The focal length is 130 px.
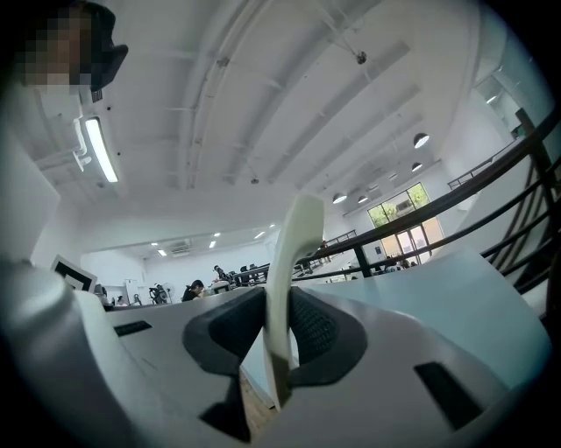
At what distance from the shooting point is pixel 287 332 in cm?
8.3

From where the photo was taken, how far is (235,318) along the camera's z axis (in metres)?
0.067

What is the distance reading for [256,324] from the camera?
8.7cm

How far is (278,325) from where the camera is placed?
8.3 cm

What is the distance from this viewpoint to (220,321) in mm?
58

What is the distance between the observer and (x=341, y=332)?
4.7cm

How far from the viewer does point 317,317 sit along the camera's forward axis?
0.214ft

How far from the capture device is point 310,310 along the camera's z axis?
0.072 metres
